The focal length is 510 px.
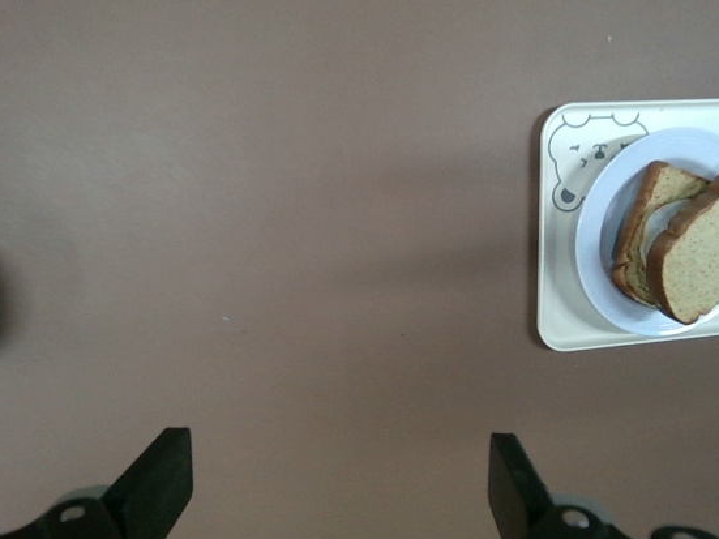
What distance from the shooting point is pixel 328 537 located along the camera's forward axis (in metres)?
0.582

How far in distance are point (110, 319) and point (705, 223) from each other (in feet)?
1.923

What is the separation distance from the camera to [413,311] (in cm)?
54.3

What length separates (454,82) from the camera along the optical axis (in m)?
0.502

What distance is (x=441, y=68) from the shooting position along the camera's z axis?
0.498 m

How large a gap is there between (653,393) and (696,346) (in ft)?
0.248

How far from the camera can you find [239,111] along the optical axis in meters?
0.486

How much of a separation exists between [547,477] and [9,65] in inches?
27.77

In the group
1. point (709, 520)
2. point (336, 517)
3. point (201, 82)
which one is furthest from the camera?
point (709, 520)

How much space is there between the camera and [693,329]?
0.582 meters

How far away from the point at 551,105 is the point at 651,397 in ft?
1.201

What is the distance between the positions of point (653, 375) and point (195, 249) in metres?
0.539

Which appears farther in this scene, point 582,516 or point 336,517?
point 336,517

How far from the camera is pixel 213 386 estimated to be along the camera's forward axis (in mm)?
534

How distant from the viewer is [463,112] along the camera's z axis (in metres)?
0.509

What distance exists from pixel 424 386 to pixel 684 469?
0.358 m

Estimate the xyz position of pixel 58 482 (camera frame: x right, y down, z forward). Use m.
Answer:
(-0.315, 0.223, 0.535)

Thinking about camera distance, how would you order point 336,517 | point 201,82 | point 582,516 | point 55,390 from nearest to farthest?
point 582,516
point 201,82
point 55,390
point 336,517

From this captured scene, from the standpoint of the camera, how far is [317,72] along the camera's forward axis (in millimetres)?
486

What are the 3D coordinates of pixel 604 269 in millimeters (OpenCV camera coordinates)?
(266, 0, 538)

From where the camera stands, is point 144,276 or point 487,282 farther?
point 487,282

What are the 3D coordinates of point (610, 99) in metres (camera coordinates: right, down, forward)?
(0.266, -0.180, 0.525)

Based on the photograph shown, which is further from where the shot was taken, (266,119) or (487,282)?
(487,282)
